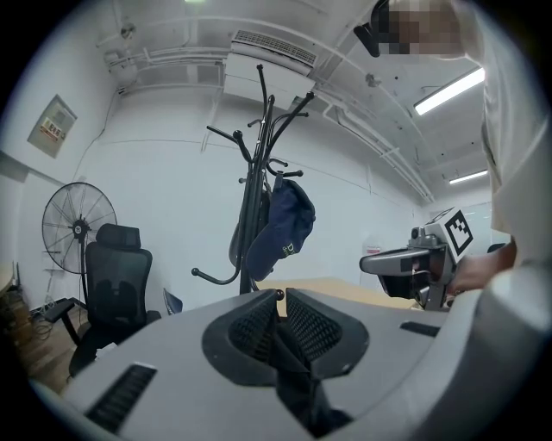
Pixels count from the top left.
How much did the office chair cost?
I can't tell what the chair cost from the photo.
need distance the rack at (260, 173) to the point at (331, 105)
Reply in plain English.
Straight-line distance, the rack at (260, 173) to the point at (331, 105): 162.2 centimeters.
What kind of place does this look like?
It looks like an indoor office or workroom with white walls and exposed pipes on the ceiling.
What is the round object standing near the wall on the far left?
It is a large black fan with a wire guard.
